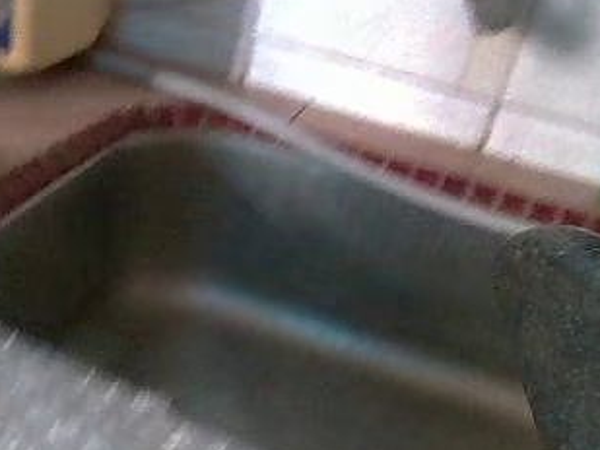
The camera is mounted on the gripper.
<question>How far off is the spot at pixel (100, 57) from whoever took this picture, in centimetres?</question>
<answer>59.3</answer>
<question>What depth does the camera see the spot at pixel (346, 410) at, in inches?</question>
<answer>21.7</answer>
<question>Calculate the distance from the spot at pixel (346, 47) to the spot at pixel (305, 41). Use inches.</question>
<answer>1.3</answer>
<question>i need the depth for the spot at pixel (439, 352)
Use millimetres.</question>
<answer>573</answer>
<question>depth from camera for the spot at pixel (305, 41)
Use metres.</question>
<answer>0.607</answer>
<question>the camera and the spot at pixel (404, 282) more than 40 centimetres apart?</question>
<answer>Yep.</answer>
